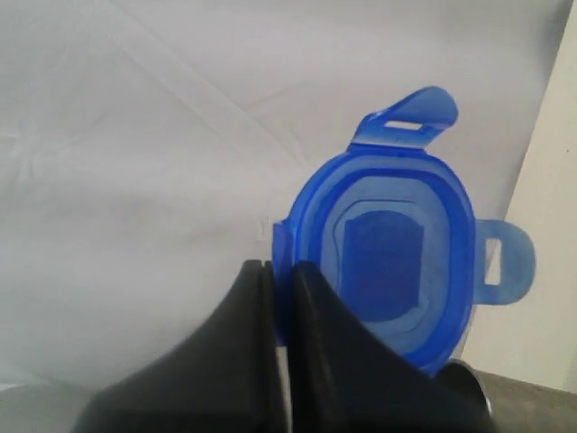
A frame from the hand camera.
Distance, pixel (362, 240) to pixel (192, 139) (mm)? Reply in plain English.

The straight-line distance between pixel (362, 240) and pixel (192, 139) is 340 millimetres.

Depth estimate for pixel (307, 55), please. (Unit: mm) Reply in plain English.

The z-distance from the camera to pixel (307, 55) is 451 millimetres.

What's the range from the camera to pixel (362, 240) (mm)? Reply in plain English.

Measured from the camera, pixel (362, 240) is 147 millimetres away.

